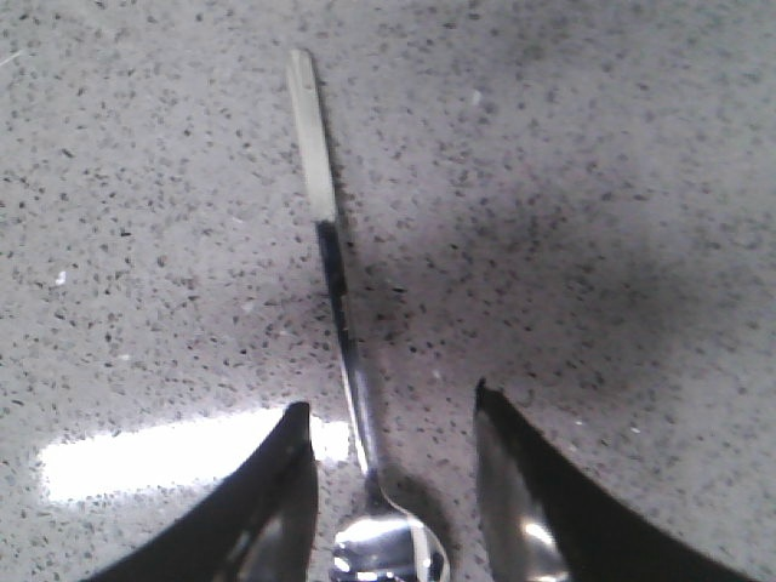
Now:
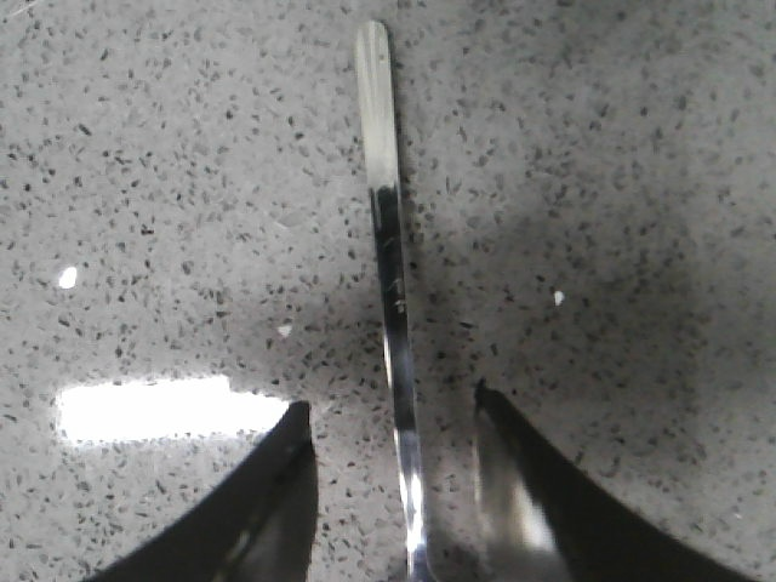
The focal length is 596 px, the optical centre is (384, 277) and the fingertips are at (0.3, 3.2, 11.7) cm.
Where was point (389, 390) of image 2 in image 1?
[340, 352]
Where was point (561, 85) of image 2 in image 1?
[454, 90]
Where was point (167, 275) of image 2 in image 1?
[145, 269]
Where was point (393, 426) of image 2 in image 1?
[346, 383]
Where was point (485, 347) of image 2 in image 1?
[415, 307]
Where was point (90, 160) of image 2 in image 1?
[73, 178]
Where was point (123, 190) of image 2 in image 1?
[102, 201]
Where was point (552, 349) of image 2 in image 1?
[469, 304]
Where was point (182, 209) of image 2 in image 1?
[153, 212]
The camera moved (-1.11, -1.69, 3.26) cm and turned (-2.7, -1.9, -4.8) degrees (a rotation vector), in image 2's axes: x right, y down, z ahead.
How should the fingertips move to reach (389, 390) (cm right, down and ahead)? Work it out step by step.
Match in image 1: (340, 352)
Lens distortion: small
Corrected for the turn = (340, 352) rotated by (2.7, 1.9, 4.8) degrees = (355, 320)
Parallax in y = 320 - 390 = -70 px
Pixels from centre = 320 - 277 = 43 px
Depth = (focal length * move down - pixels from centre * move ahead) / parallax = (596 * (-1.69) - 43 * 3.26) / (-70) = (-1007.24 - 140.18) / (-70) = -1147.42 / (-70) = 16.4 cm
Right of the camera = (x - centre x) * depth / focal length = (389 - 384) * 16.4 / 596 = 0.1 cm
Down from the camera = (y - centre y) * depth / focal length = (390 - 277) * 16.4 / 596 = 3.1 cm
Offset = (right, down, depth) - fingertips = (0.1, 3.1, 16.4) - (0.3, 3.2, 11.7) = (-0.2, -0.1, 4.7) cm
Is that point where the fingertips would close? no
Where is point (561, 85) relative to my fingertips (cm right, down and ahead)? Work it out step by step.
Match in image 1: (454, 90)
Lens distortion: small
Corrected for the turn = (454, 90) rotated by (2.7, 1.9, 4.8) degrees = (492, 65)
Parallax in x = 492 - 561 = -69 px
Pixels from centre = 492 - 384 = 108 px
Depth = (focal length * move right - pixels from centre * move ahead) / parallax = (596 * (-1.11) - 108 * 3.26) / (-69) = (-661.56 - 352.08) / (-69) = -1013.64 / (-69) = 14.7 cm
Right of the camera = (x - centre x) * depth / focal length = (561 - 384) * 14.7 / 596 = 4.4 cm
Down from the camera = (y - centre y) * depth / focal length = (85 - 277) * 14.7 / 596 = -4.7 cm
Offset = (right, down, depth) - fingertips = (4.4, -4.7, 14.7) - (0.3, 3.2, 11.7) = (4.1, -7.9, 3.0) cm
Is that point where the fingertips would close? no
